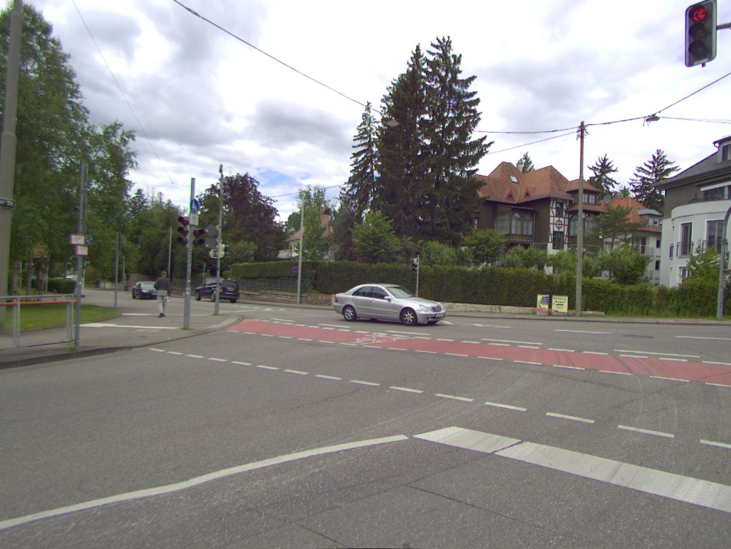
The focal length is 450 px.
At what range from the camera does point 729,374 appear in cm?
713

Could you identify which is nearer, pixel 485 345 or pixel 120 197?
pixel 485 345

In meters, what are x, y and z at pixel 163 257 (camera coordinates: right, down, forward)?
(-26.79, -2.11, 60.07)

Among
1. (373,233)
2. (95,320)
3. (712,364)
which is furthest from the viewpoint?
(373,233)

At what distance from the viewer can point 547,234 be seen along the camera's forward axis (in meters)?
50.4

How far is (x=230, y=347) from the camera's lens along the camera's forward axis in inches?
384

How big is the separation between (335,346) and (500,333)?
4.92 meters

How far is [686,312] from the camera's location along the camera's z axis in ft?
75.9

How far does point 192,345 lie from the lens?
32.8ft

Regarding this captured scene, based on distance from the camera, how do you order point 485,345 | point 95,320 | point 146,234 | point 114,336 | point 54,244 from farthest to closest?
1. point 146,234
2. point 54,244
3. point 95,320
4. point 114,336
5. point 485,345

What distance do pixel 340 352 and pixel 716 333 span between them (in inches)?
452

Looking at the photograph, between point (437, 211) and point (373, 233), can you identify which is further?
point (437, 211)

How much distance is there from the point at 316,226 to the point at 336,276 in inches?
1075

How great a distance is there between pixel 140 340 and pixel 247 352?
326 cm

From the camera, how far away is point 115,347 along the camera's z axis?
31.9ft

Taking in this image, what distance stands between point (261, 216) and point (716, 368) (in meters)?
77.2

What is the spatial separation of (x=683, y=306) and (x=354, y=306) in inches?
710

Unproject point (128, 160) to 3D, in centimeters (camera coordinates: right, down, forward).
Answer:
(-1151, -530, 2213)

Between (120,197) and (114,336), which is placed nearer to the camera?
(114,336)

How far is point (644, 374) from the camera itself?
7066 millimetres

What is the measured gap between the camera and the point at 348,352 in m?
8.92

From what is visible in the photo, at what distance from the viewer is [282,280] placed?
122ft

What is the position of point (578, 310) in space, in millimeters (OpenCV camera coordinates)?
(11540, 1868, 24186)
